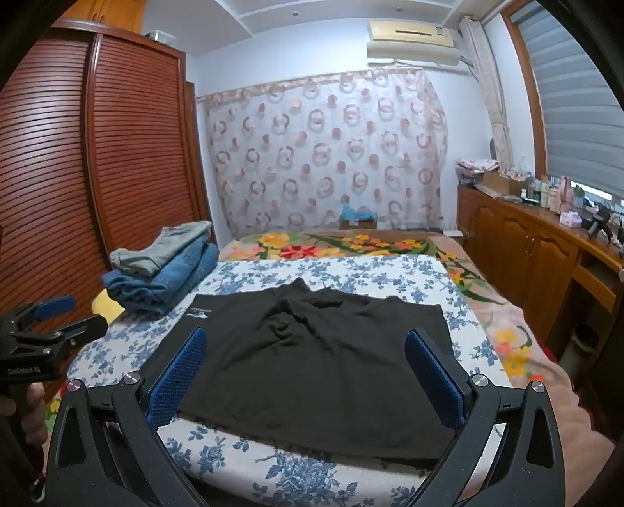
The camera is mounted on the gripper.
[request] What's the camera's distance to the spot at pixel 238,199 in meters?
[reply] About 2.30 meters.
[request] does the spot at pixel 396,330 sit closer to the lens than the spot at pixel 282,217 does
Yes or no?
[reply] yes
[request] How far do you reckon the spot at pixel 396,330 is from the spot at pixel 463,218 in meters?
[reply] They're about 2.09 meters apart.
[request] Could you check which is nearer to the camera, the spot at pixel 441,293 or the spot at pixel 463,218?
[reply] The spot at pixel 441,293 is nearer.
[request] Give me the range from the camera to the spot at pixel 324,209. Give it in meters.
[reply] 2.21 meters, roughly.
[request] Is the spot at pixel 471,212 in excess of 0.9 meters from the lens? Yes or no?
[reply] yes
